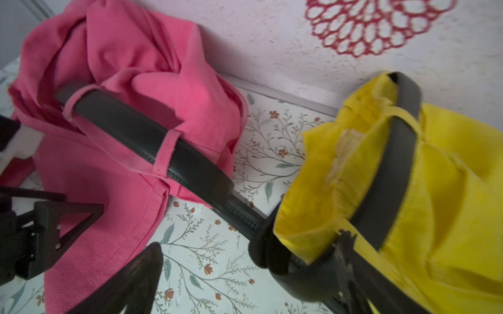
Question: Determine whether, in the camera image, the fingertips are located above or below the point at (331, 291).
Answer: In the camera image, the fingertips are above the point at (331, 291).

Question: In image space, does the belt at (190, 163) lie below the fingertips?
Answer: No.

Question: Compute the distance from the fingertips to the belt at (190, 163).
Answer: The Euclidean distance from the gripper fingertips to the belt at (190, 163) is 0.104 metres.

